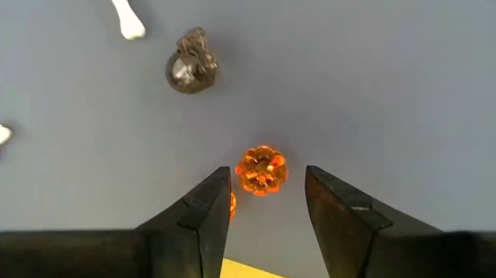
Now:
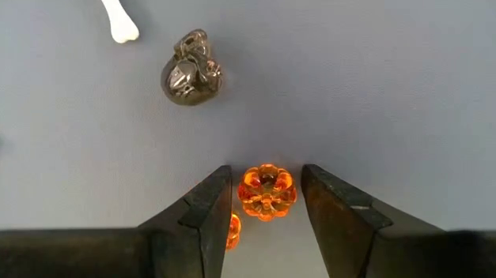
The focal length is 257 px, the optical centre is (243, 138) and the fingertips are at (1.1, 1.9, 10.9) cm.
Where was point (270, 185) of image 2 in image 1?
[265, 164]
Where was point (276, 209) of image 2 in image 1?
[269, 186]
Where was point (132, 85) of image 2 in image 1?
[140, 75]
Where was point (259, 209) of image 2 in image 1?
[255, 185]
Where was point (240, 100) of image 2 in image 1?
[233, 88]
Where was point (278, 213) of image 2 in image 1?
[271, 189]
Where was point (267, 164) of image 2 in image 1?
[264, 146]
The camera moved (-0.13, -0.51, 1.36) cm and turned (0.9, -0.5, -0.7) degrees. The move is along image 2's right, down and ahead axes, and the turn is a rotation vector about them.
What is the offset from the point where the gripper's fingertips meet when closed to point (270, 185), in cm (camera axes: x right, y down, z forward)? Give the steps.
In image 1: (265, 164)
Lens distortion: small
Corrected for the turn = (265, 164) rotated by (-0.9, 0.5, 0.7) degrees = (267, 168)
Parallax in y = 168 − 185 = -17 px
Pixels from centre = 168 − 138 = 30 px
Depth = (focal length × move down − pixels from centre × move ahead) ÷ parallax = (257 × (-0.51) − 30 × 1.36) ÷ (-17) = (-131.07 − 40.8) ÷ (-17) = -171.87 ÷ (-17) = 10.1 cm
Right of the camera = (x − centre x) × depth ÷ focal length = (270 − 243) × 10.1 ÷ 257 = 1.1 cm
Down from the camera = (y − centre y) × depth ÷ focal length = (185 − 138) × 10.1 ÷ 257 = 1.8 cm
Offset = (right, down, depth) − fingertips = (1.1, 1.8, 10.1) − (1.1, 1.9, 10.9) = (0.0, -0.1, -0.8) cm
If I closed now, would that point be between the fingertips? yes
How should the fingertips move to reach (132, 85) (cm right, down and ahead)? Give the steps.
In image 1: (140, 75)
Lens distortion: small
Corrected for the turn = (140, 75) rotated by (-0.9, 0.5, 0.7) degrees = (144, 78)
Parallax in x = 144 − 132 = 12 px
Pixels from centre = 144 − 243 = -99 px
Depth = (focal length × move right − pixels from centre × move ahead) ÷ parallax = (257 × (-0.13) − (-99) × 1.36) ÷ 12 = (-33.41 − (-134.64)) ÷ 12 = 101.23 ÷ 12 = 8.4 cm
Right of the camera = (x − centre x) × depth ÷ focal length = (132 − 243) × 8.4 ÷ 257 = -3.6 cm
Down from the camera = (y − centre y) × depth ÷ focal length = (85 − 138) × 8.4 ÷ 257 = -1.7 cm
Offset = (right, down, depth) − fingertips = (-3.6, -1.7, 8.4) − (1.1, 1.9, 10.9) = (-4.7, -3.6, -2.5) cm
If I closed now, would that point be between the fingertips? no
